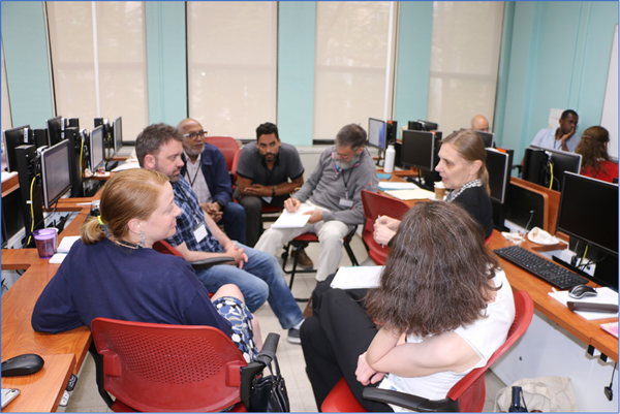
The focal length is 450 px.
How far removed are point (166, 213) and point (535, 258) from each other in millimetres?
1770

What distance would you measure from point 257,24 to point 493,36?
3488 mm

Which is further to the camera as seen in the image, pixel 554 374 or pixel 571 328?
pixel 554 374

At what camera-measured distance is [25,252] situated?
86.0 inches

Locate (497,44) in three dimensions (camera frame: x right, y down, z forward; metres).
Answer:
(2.80, -2.42, 6.72)

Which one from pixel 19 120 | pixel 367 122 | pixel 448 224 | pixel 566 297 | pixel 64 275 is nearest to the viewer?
pixel 448 224

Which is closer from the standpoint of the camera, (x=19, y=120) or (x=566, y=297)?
(x=566, y=297)

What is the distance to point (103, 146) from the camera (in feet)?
14.5

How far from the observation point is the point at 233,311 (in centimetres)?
173

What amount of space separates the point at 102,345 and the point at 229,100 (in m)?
5.08

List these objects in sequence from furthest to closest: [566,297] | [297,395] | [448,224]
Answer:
1. [297,395]
2. [566,297]
3. [448,224]

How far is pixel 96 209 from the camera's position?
2.34m

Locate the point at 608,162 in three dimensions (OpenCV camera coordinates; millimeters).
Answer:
(2682, -400, 4055)

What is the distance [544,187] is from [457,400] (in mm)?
2130

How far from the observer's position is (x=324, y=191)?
358cm

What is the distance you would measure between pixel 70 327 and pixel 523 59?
6755mm

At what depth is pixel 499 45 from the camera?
22.1 feet

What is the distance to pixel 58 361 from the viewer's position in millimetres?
1329

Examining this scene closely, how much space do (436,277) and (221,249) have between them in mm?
1591

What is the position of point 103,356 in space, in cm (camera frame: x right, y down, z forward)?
(-63, 46, 139)

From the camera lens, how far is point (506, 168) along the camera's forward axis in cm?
294

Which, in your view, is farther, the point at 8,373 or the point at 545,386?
the point at 545,386

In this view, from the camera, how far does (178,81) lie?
5.79m
